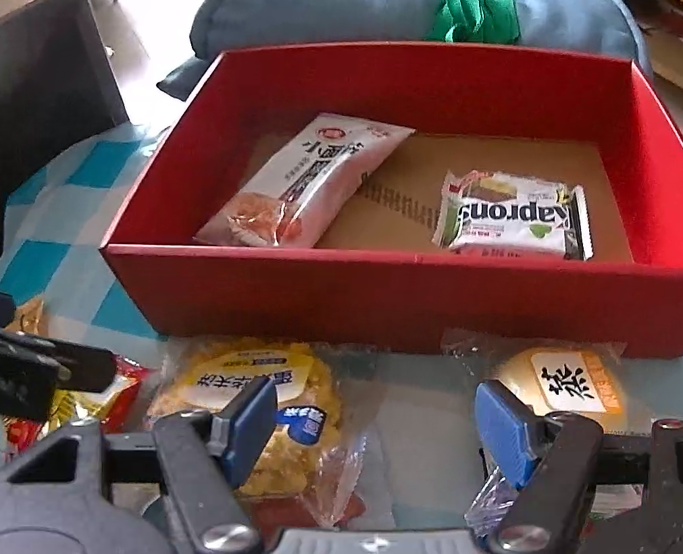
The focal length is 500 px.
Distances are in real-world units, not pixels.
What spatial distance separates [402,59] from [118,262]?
0.213 m

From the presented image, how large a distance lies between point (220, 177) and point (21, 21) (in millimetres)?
210

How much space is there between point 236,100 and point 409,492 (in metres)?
0.273

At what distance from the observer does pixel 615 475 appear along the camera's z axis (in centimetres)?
7.9

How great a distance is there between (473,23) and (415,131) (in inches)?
4.05

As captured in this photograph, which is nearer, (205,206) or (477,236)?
(477,236)

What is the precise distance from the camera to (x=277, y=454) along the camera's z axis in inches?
6.63

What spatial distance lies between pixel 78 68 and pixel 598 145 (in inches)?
16.14

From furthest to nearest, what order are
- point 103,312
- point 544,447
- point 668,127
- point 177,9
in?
point 177,9 > point 103,312 > point 668,127 > point 544,447

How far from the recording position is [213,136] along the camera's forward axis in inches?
11.97

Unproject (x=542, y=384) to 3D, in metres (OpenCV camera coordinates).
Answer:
(0.072, 0.039, 0.168)

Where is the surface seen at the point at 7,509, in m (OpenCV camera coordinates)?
(-0.048, 0.033, 0.054)

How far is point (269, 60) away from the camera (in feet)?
1.036

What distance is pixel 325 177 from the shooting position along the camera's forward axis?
279 mm

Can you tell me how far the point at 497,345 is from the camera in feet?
0.703

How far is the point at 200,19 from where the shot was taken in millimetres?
324

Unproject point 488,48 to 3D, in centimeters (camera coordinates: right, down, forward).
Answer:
(9.1, -14.5, 28.6)

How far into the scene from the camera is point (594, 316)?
195 mm

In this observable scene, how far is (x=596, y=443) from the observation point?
78 millimetres

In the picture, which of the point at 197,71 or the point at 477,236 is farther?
the point at 197,71

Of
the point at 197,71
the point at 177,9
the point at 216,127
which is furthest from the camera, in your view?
the point at 177,9

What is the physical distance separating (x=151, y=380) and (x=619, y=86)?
0.332m
